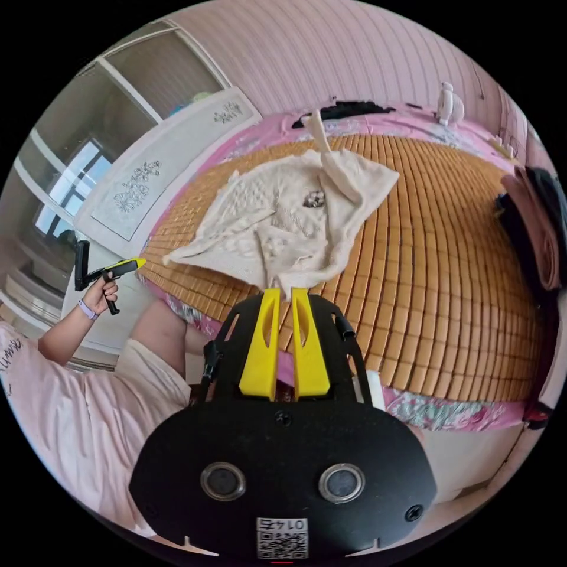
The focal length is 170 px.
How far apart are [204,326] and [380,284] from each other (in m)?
0.44

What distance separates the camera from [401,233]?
297 mm

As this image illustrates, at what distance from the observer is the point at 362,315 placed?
272 millimetres

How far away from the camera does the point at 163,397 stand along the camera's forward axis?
0.28m

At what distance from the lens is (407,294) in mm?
252

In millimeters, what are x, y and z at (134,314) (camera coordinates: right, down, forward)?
(-1338, 238, 1124)

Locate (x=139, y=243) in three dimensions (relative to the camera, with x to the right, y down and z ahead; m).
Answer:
(-1.050, -0.324, 0.906)

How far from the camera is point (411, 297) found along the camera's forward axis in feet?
0.81

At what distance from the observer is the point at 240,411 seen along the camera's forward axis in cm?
4.5

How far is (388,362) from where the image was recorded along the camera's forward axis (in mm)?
225

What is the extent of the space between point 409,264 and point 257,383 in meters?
0.34

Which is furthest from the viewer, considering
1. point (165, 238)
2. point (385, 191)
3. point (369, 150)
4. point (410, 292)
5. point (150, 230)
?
point (150, 230)

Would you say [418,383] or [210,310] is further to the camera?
[210,310]

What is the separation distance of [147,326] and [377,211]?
793mm

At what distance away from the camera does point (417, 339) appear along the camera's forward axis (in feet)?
0.71

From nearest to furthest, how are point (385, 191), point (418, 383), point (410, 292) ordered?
1. point (418, 383)
2. point (410, 292)
3. point (385, 191)

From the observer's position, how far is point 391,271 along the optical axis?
0.28 metres

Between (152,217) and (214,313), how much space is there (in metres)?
1.13

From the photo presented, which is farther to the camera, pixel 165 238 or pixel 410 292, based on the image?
pixel 165 238

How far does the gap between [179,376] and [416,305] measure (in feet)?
2.00

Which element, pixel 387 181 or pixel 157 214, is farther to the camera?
pixel 157 214

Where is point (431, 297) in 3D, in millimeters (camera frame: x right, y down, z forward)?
(266, 18, 229)

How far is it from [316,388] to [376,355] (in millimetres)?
238
